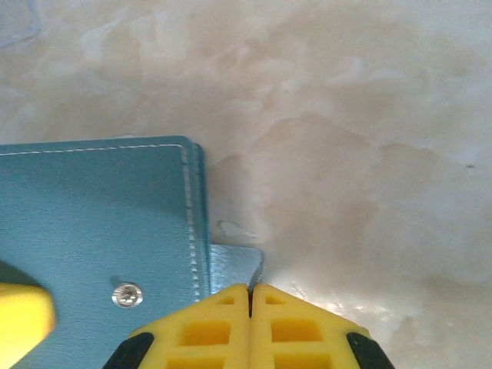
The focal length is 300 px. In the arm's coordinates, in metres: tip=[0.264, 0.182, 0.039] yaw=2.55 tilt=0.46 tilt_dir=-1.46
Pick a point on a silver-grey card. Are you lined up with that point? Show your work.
Silver-grey card: at (234, 263)
Where the gripper would land: (270, 266)
Gap right in the image ≈ -0.015 m
Gap up in the image ≈ 0.001 m
Image right, in the arm's axes = (cos(yaw), sin(yaw)) = (cos(2.55), sin(2.55)) = (-0.830, 0.558)
Image up, in the arm's axes = (-sin(yaw), cos(yaw)) = (-0.558, -0.830)
Move = gap right × image right + gap up × image up = -0.015 × (-0.830, 0.558) + 0.001 × (-0.558, -0.830) = (0.012, -0.009) m
New position = tip + move = (0.264, 0.182) + (0.012, -0.009) = (0.276, 0.173) m
Distance to move = √(0.012² + (-0.009)²) = 0.015 m
Lined up (within 0.02 m)? 0.015 < 0.02, so yes
